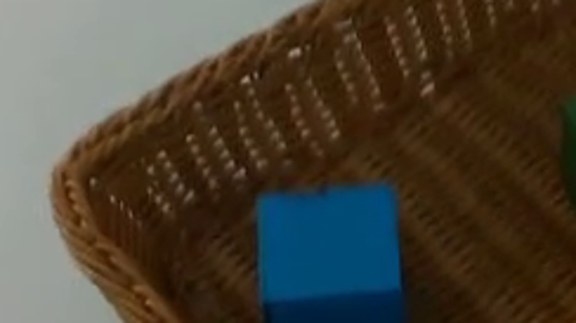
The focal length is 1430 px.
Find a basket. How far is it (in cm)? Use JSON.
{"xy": [421, 78], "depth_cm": 61.1}
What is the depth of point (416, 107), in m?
0.612
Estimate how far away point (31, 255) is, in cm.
60.0
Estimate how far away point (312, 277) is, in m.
0.503
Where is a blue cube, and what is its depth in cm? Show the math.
Position in the image: (331, 255)
Endpoints: (260, 289), (401, 276)
Apparent span = sqrt((401 - 260)^2 + (289 - 276)^2) = 142 px
Real span: about 4.9 cm
Distance = focal length * real span / apparent span = 1430 * 4.9 / 142 = 49.3 cm
